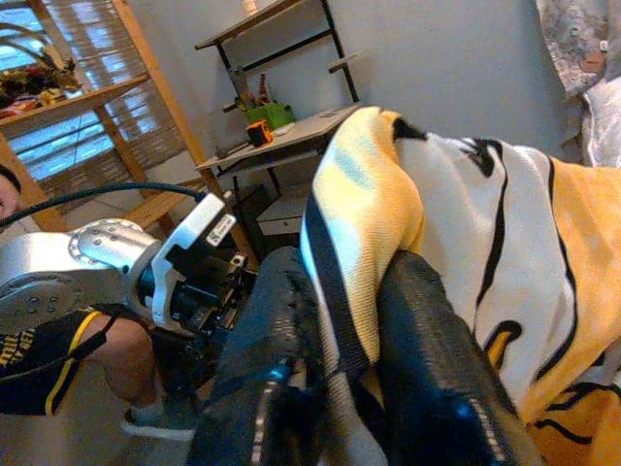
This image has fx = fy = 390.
Between the cloth near column 388, row 194 and the point at column 300, row 328, how far is it, in millimeters? Tell me briefly.

Just about 37 mm.

Check which of the cloth near column 388, row 194 and the point at column 115, row 244 is farther from the camera. Tell me briefly.

The point at column 115, row 244 is further away.

is the point at column 402, row 311 behind the point at column 552, row 246 depth-wise

No.

From the camera's point of view, which is nearer: the point at column 300, row 328 or the point at column 608, row 78? Tell me briefly.

The point at column 300, row 328 is in front.

